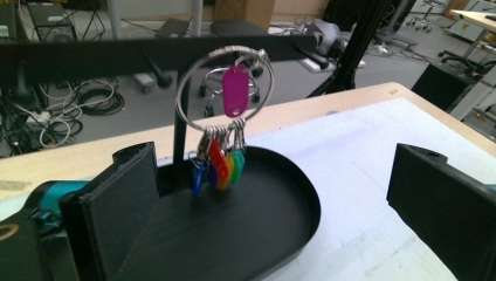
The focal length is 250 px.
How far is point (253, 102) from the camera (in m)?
1.635
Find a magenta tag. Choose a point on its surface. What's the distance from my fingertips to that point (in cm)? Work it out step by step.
Where the fingertips would meet: pixel (269, 157), depth ≈ 11.4 cm
Magenta tag: pixel (236, 76), depth ≈ 19.1 cm
Ahead = object depth - fingertip depth = 19.1 - 11.4 = 7.7 cm
Right of the fingertips ≈ -1.8 cm
Down from the fingertips ≈ -5.5 cm
Total distance = sqrt(ahead^2 + right^2 + down^2) = sqrt(7.7^2 + (-1.8)^2 + (-5.5)^2) = 9.6 cm
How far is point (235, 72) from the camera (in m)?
0.188
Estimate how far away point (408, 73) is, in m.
2.513
